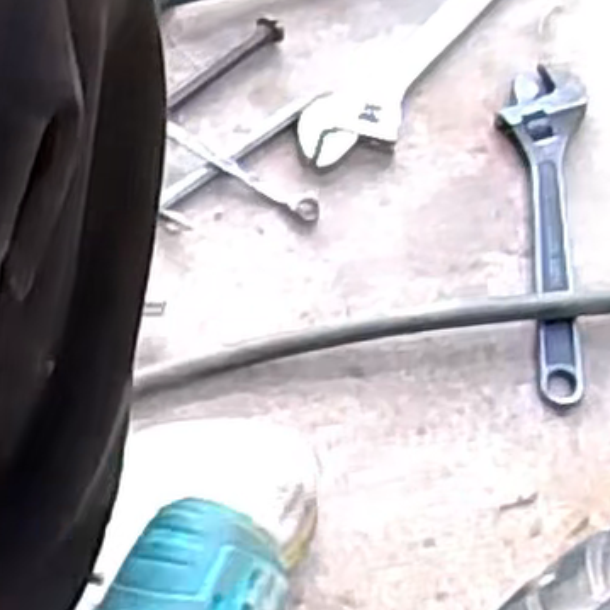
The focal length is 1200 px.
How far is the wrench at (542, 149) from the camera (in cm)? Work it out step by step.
Opposite edges: (548, 65), (544, 403)
True span across the view ≈ 21.9 cm
Span in the image = sqrt((548 - 544)^2 + (403 - 65)^2) = 338 px
Distance = focal length * true span / span in the image = 1200 * 21.9 / 338 = 77.8 cm
